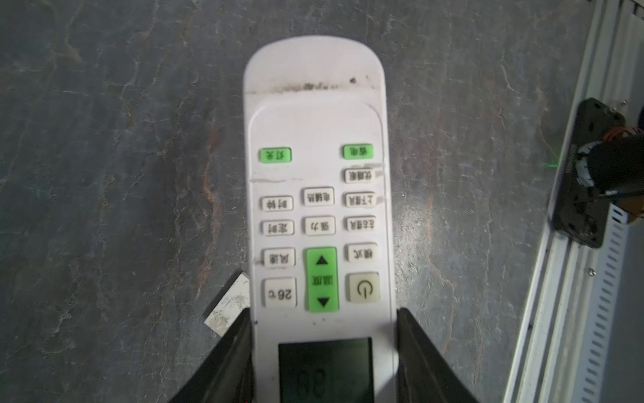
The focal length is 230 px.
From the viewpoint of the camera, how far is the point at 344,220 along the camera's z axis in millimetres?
83

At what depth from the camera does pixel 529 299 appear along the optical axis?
0.289 metres

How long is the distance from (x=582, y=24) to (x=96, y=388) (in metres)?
0.770

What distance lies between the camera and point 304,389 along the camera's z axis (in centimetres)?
8.0

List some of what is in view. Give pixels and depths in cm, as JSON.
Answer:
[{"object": "white remote control", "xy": [315, 195], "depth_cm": 8.2}]

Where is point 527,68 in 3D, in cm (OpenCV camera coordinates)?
(29.8, -17.4, 33.2)

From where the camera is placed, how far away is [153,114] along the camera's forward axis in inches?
9.68

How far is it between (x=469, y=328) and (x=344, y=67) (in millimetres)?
316

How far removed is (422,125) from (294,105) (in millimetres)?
258

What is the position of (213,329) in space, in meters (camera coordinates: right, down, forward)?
(-0.111, 0.124, 0.221)

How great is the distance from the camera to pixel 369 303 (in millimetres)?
83

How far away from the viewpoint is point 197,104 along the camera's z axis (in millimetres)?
254

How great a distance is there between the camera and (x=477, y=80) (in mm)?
316

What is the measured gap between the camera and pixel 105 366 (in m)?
0.213

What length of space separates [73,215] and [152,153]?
90 millimetres

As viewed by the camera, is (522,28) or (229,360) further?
(522,28)

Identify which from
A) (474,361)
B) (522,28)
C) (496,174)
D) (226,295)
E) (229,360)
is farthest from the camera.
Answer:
(522,28)

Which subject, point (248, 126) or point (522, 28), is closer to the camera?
point (248, 126)
